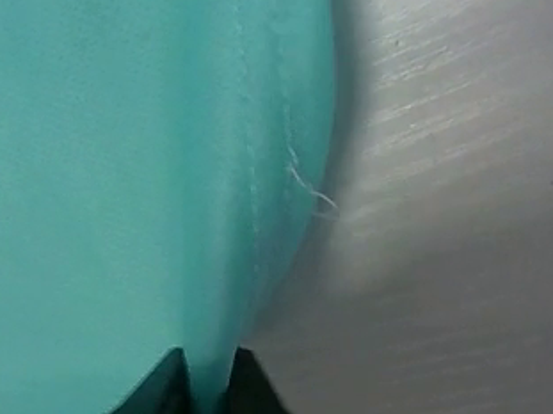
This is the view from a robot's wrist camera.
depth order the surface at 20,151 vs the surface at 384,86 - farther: the surface at 20,151
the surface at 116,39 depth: 0.13 m
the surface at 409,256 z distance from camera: 0.13 m
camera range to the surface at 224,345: 0.15 m
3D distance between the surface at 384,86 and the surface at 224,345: 0.06 m
